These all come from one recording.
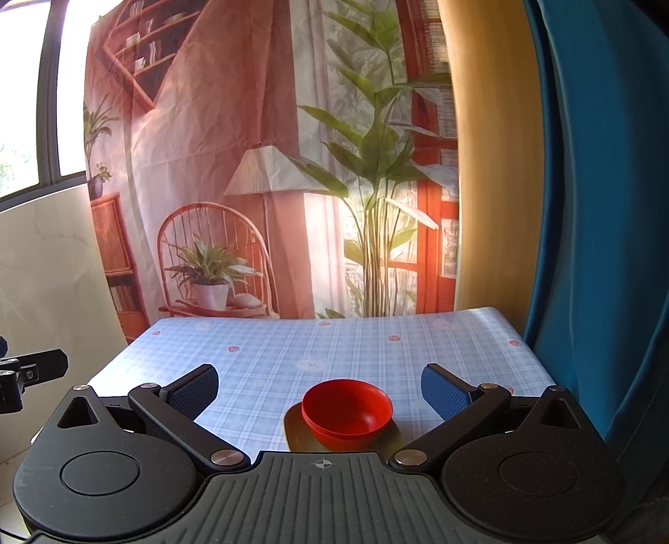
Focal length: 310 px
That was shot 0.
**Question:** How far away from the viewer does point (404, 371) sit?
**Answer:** 570 mm

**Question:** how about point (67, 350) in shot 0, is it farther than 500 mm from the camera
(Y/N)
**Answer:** Y

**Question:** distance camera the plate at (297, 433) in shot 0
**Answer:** 403 mm

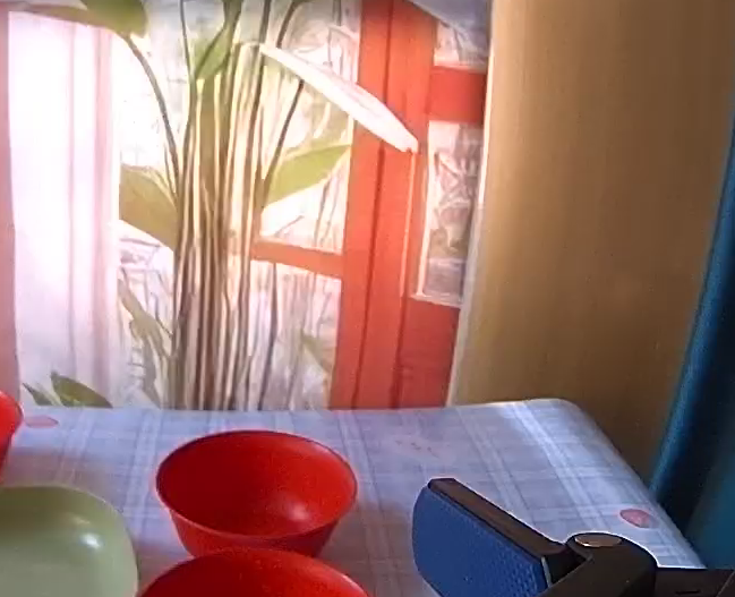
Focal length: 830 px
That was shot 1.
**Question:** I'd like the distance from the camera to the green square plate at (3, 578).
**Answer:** 446 mm

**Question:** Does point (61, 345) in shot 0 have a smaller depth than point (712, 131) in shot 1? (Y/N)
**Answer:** N

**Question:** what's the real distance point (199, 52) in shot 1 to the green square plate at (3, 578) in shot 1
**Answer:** 433 mm

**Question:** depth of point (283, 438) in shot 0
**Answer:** 444 mm

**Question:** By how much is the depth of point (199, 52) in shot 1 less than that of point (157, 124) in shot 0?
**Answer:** 123 mm

